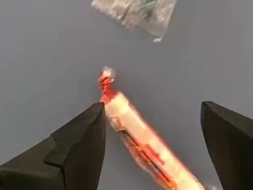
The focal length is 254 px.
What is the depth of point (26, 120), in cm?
11.7
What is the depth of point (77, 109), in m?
0.119
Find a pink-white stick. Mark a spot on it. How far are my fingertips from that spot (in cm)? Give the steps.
Where the fingertips would meet: at (151, 115), depth ~ 11.0 cm
Pink-white stick: at (150, 151), depth ~ 11.5 cm
Ahead = object depth - fingertip depth = 11.5 - 11.0 = 0.5 cm
Right of the fingertips ~ 0.0 cm
Down from the fingertips ~ 1.7 cm
Straight-line distance = sqrt(ahead**2 + right**2 + down**2) = sqrt(0.5**2 + 0.0**2 + 1.7**2) = 1.8 cm
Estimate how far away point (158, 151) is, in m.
0.115
